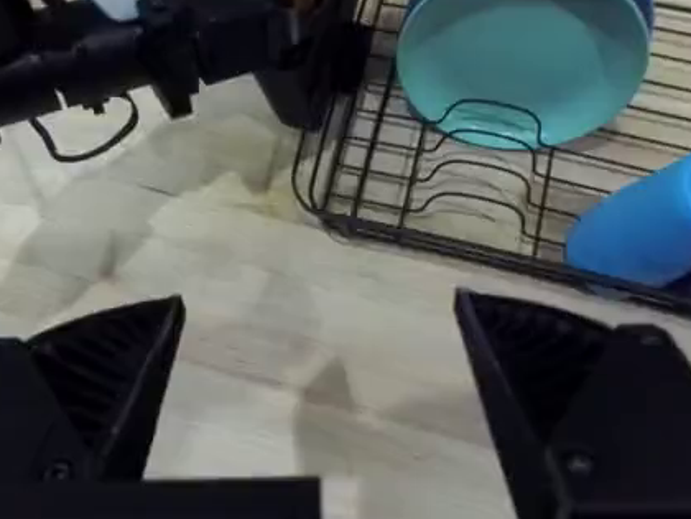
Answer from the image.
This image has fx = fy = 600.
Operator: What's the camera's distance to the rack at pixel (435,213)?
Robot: 0.521 meters from the camera.
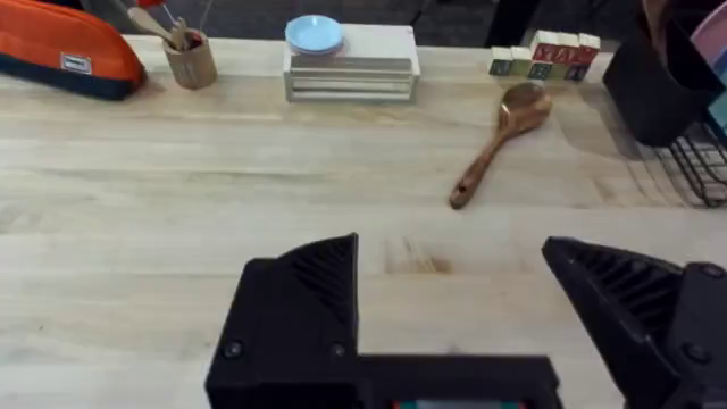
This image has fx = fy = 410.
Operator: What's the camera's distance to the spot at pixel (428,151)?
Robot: 0.555 meters from the camera.
